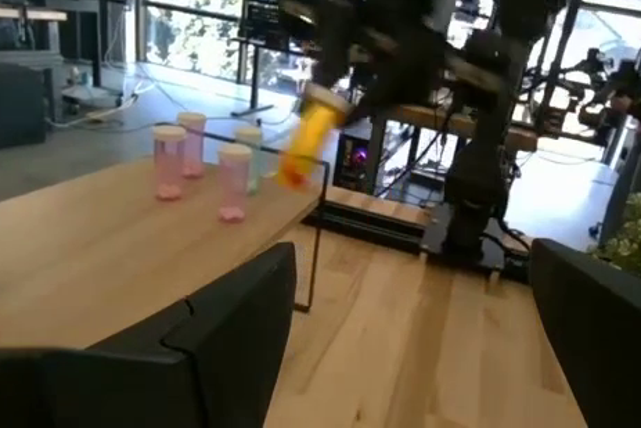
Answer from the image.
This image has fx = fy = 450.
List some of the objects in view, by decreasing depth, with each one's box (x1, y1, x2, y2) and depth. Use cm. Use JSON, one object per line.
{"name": "wooden board", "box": [327, 187, 426, 223], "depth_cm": 82.0}
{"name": "wooden board", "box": [266, 233, 586, 428], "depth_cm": 49.8}
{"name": "pink vial", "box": [177, 112, 206, 179], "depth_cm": 43.3}
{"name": "pink vial", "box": [154, 126, 187, 201], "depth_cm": 38.1}
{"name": "pink vial", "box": [219, 144, 252, 223], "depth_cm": 36.0}

